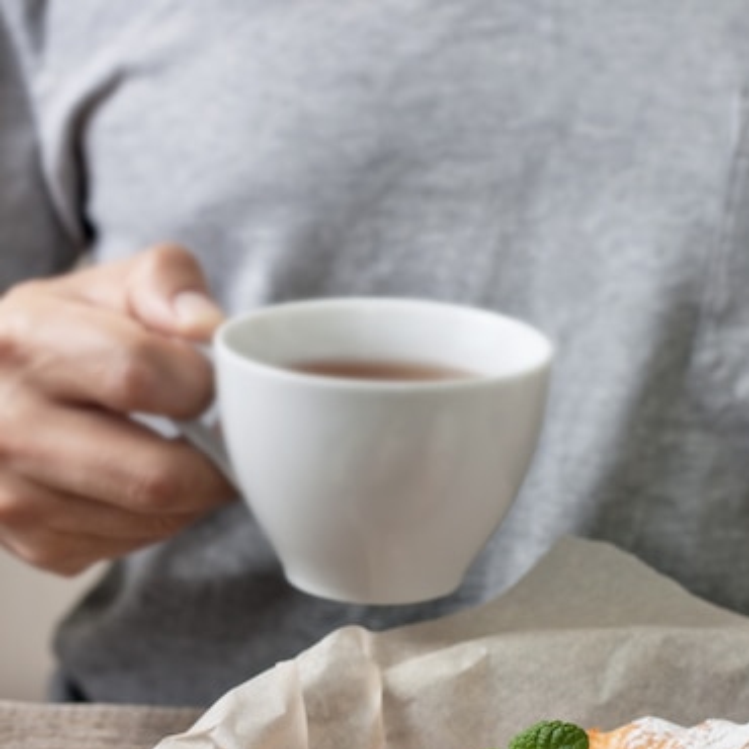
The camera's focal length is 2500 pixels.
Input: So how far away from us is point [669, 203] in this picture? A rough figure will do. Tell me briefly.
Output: It's about 828 millimeters away.
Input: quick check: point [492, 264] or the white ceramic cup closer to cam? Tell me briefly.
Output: The white ceramic cup, I think.
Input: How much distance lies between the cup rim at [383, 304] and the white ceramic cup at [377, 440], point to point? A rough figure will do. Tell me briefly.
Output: Close to 83 millimeters.
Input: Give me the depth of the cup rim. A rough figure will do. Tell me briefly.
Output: The camera is 738 millimeters from the cup rim.
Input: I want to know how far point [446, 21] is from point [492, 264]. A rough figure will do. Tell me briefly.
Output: approx 82 millimeters
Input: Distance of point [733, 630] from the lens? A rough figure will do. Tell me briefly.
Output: 751 millimeters.
